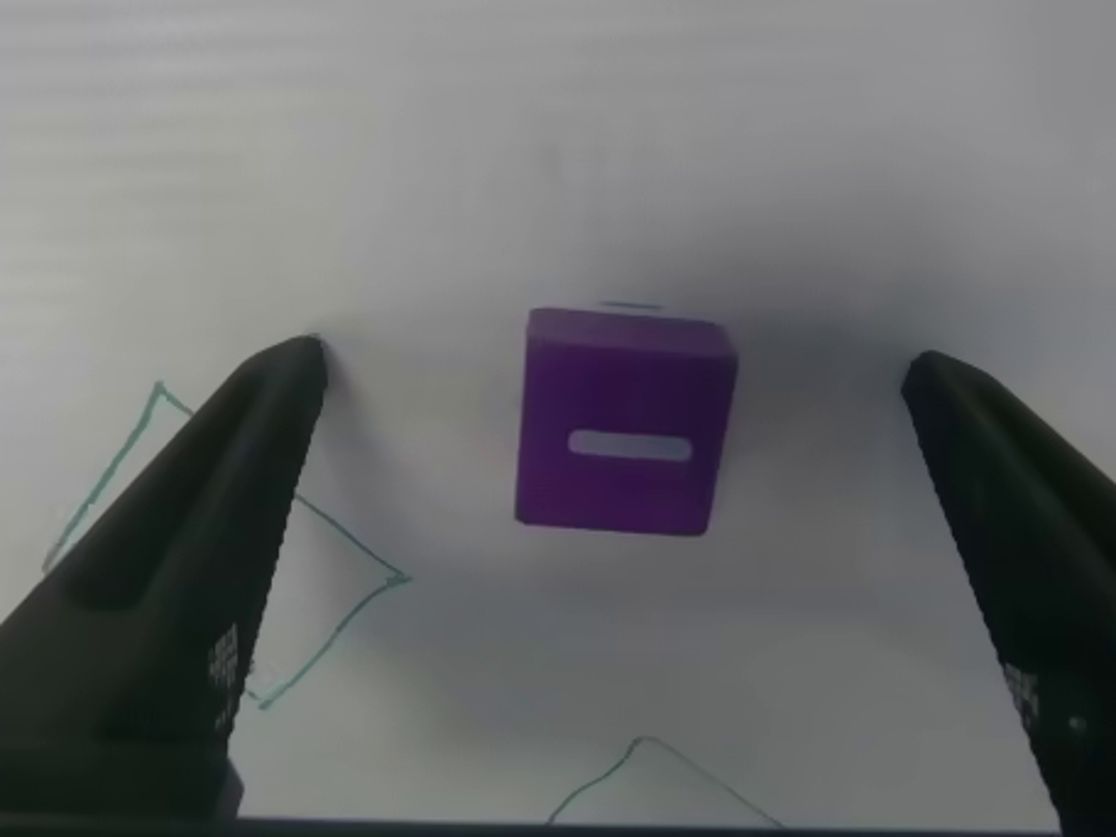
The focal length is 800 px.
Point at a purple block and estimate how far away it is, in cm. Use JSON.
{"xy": [632, 375], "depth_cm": 10.9}
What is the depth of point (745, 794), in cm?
16.5
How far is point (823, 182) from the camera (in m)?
0.114
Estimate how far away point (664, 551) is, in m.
0.140
